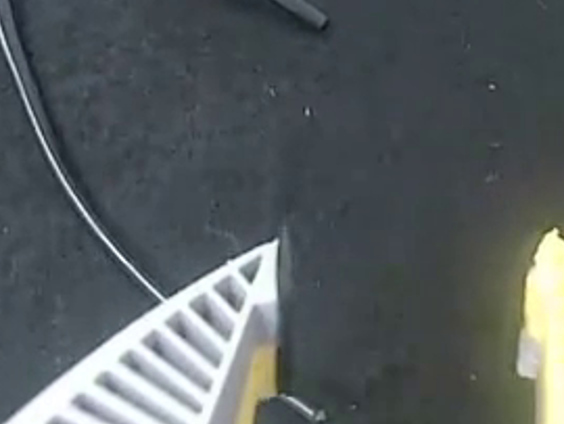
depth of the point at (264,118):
0.213 m.
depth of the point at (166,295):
0.198 m.
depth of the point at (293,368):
0.195 m.
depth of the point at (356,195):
0.208 m.
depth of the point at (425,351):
0.197 m.
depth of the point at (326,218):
0.206 m.
